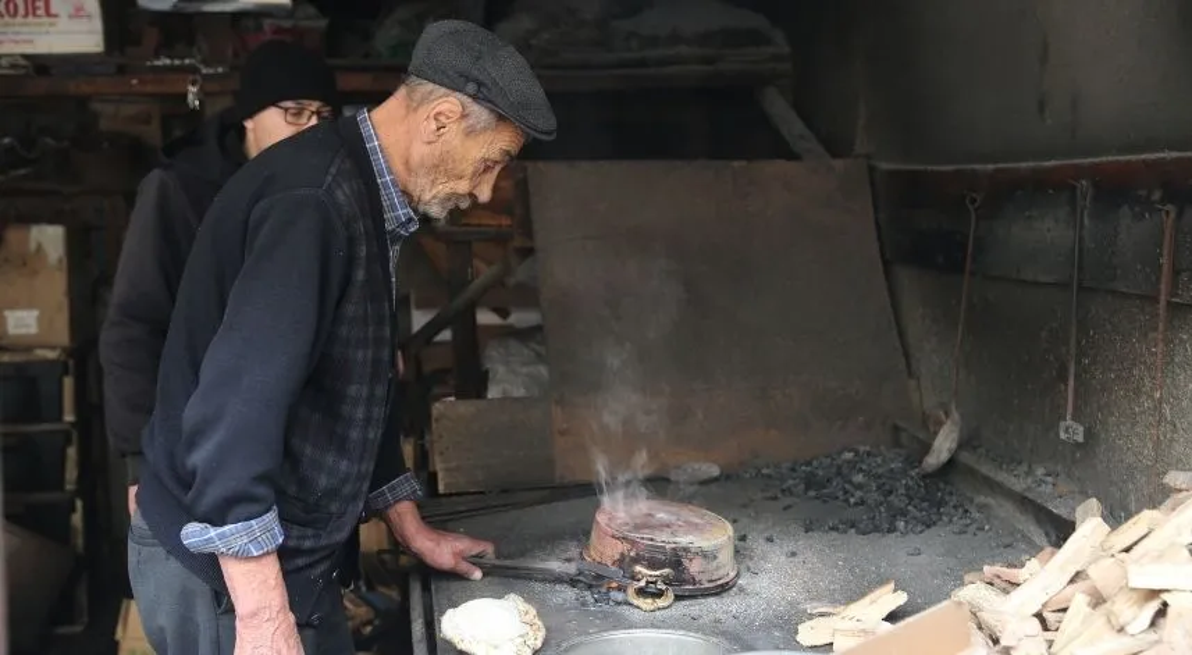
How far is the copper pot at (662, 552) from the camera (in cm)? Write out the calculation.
Endpoints: (591, 528), (738, 569)
True size ≈ 37.5 cm
Size in the image = √((738 - 591)² + (569 - 528)²) = 153 px
Focal length ≈ 1080 px
Depth = focal length · true size / size in the image = 1080 · 37.5 / 153 = 264.7 cm
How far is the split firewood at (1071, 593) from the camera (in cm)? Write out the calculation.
Endpoints: (1042, 608), (1101, 593)
True size ≈ 11.6 cm
Size in the image = √((1101 - 1042)² + (608 - 593)²) = 61 px
Depth = focal length · true size / size in the image = 1080 · 11.6 / 61 = 205.4 cm
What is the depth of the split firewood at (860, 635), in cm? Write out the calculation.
Endpoints: (832, 650), (890, 623)
True size ≈ 13.8 cm
Size in the image = √((890 - 832)² + (650 - 623)²) = 64 px
Depth = focal length · true size / size in the image = 1080 · 13.8 / 64 = 232.9 cm
